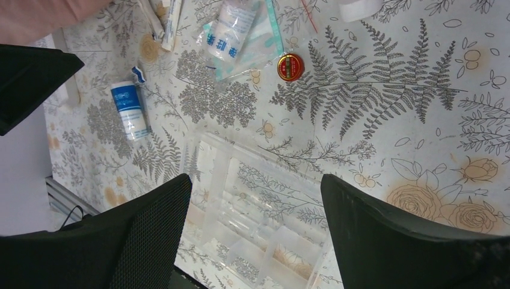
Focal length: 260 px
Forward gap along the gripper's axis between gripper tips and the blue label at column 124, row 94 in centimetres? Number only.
20.6
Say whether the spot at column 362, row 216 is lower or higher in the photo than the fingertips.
lower
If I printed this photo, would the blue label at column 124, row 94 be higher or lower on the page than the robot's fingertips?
higher
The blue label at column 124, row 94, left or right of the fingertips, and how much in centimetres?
18.5 left
